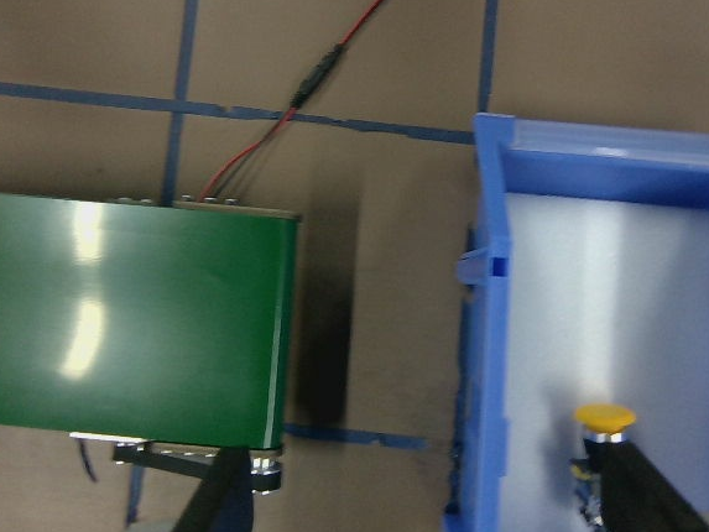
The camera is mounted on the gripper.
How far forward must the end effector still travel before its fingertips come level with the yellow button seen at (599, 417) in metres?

0.214 m

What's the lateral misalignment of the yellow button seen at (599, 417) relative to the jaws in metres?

right by 0.132 m

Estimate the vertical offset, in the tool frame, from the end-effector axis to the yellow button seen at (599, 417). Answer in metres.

down by 0.077 m

